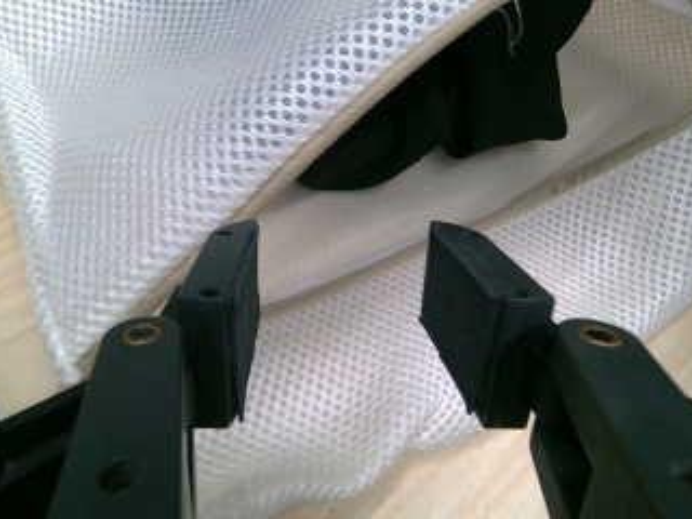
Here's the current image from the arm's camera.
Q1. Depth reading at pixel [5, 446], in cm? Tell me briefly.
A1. The camera is 5.7 cm from pixel [5, 446].

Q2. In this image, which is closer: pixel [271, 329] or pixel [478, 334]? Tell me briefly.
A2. Pixel [478, 334], it seems.

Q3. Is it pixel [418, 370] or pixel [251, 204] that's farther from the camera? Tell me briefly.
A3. That's pixel [418, 370].

